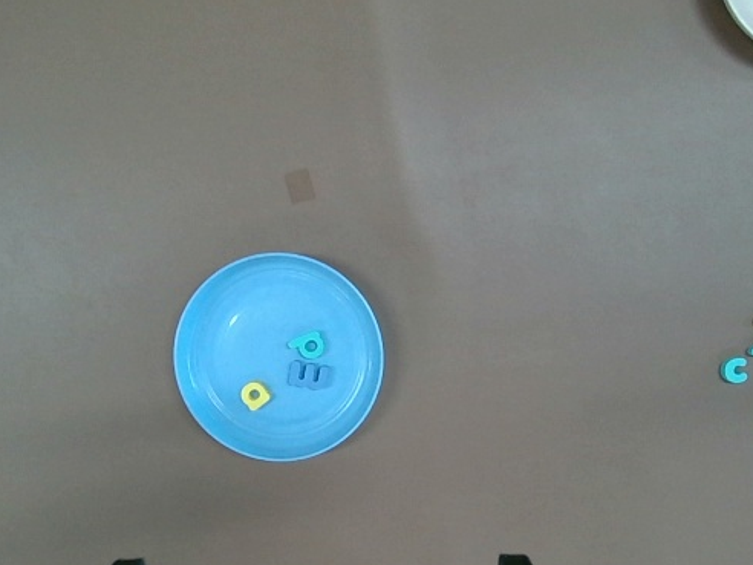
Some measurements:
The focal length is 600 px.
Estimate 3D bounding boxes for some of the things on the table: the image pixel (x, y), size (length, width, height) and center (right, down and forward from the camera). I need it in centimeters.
blue plate: [279, 355]; [19.3, 19.3, 1.9]; [-9.2, 7.2, 56.6] cm

